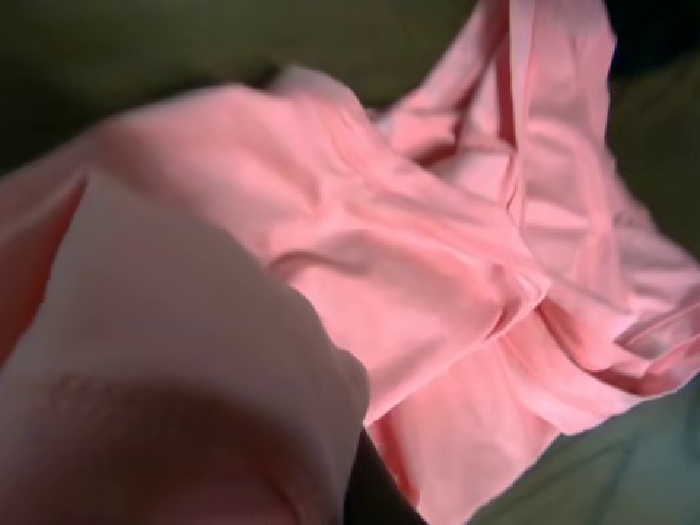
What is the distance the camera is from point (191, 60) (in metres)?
0.209

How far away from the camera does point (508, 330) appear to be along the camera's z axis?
0.791 feet

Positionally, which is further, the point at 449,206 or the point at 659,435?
the point at 659,435

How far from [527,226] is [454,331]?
9.9 cm

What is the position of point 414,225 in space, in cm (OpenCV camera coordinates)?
(2.7, -1.6, 20.3)

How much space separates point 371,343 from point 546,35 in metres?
0.233

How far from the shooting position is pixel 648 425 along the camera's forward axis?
12.18 inches

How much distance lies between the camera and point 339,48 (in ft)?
0.820

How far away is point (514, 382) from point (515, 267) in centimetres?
6.1

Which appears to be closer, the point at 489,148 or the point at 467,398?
the point at 467,398

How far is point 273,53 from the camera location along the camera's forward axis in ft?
0.754

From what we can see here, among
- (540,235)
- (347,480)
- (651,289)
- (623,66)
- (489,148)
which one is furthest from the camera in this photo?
(623,66)

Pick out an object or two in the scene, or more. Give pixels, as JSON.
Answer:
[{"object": "pink cloth", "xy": [172, 363]}]

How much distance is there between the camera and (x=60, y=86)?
0.179m

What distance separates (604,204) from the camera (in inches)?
11.75

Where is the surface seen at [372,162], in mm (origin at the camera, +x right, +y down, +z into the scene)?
(9, -41, 198)

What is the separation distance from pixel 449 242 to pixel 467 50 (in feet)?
0.487

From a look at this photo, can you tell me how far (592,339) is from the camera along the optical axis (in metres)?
0.266
